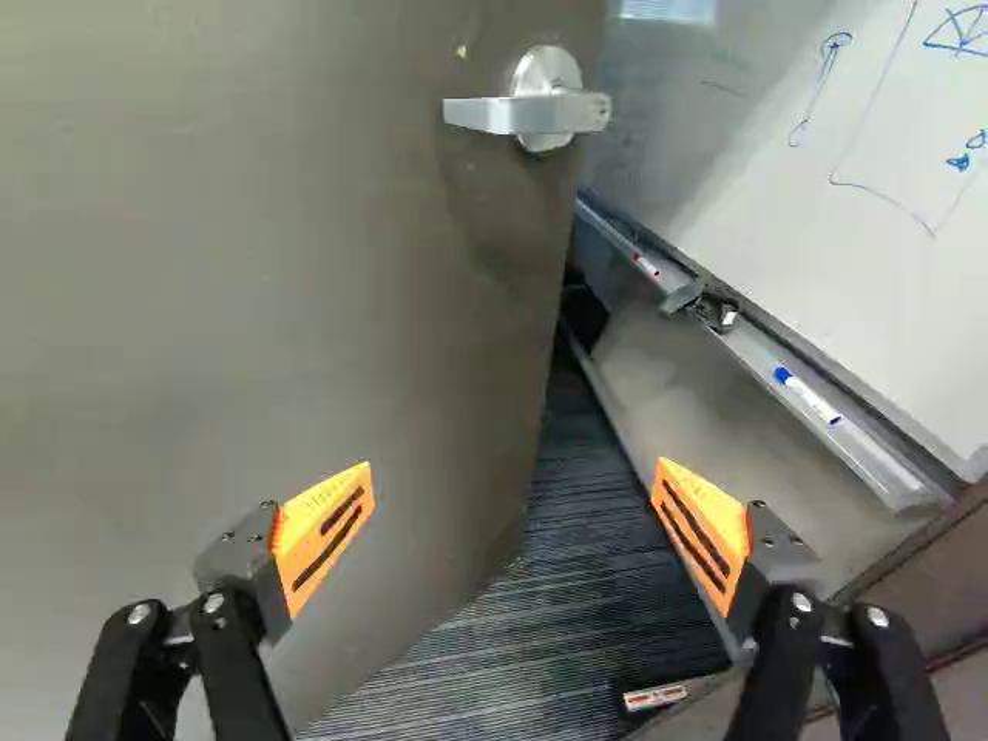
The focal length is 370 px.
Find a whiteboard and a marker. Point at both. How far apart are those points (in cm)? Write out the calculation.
Whiteboard: at (797, 142), depth: about 57.5 cm
Marker: at (783, 374), depth: about 59.4 cm
Difference across the image: about 37.0 cm
Depth difference = 59.4 - 57.5 = 1.9 cm
Total distance = sqrt(difference across the image^2 + depth difference^2) = sqrt(37.0^2 + 1.9^2) = 37.0 cm
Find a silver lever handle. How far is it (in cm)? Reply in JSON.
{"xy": [547, 108], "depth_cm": 30.4}
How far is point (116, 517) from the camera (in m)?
0.303
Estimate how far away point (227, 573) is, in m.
0.104
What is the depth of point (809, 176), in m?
0.563
